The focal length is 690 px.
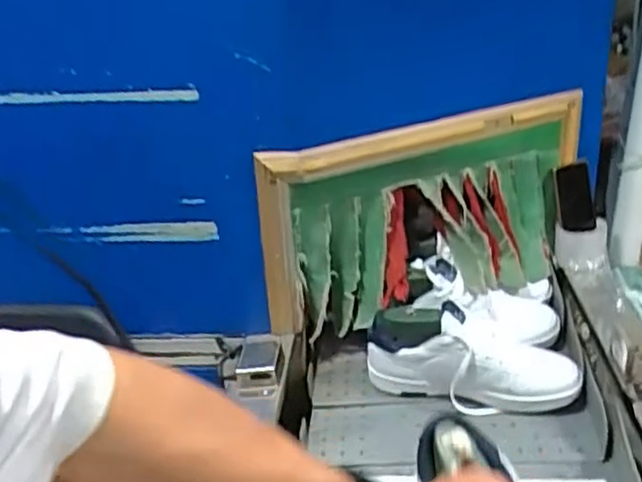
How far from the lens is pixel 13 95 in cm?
93.5

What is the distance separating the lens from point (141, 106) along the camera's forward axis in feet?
2.956

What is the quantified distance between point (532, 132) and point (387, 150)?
26.7cm

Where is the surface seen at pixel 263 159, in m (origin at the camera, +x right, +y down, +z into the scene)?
(-0.076, -0.108, 0.928)

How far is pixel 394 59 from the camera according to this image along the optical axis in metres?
0.713

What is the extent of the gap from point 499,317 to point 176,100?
21.25 inches

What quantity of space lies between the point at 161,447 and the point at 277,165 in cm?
61.2

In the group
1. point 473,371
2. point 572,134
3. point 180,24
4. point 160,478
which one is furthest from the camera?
point 572,134

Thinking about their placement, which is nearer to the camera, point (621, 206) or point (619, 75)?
point (621, 206)

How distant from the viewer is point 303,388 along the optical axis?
3.422 feet

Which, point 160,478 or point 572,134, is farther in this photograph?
point 572,134

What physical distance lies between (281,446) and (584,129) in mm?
949

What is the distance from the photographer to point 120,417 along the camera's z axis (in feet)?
1.165

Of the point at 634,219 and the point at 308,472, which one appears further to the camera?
the point at 634,219

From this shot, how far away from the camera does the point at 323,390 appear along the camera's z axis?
0.989m

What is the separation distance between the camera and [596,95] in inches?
45.55

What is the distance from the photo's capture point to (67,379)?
1.092 feet

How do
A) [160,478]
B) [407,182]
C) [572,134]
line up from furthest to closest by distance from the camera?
[572,134], [407,182], [160,478]

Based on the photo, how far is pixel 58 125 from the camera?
92.4cm

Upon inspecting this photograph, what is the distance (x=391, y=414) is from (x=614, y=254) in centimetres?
68.7

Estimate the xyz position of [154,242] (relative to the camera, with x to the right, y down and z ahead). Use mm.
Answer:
(-237, 2, 1004)

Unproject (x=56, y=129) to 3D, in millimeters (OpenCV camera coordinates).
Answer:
(-347, -146, 927)

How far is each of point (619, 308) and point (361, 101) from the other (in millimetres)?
525
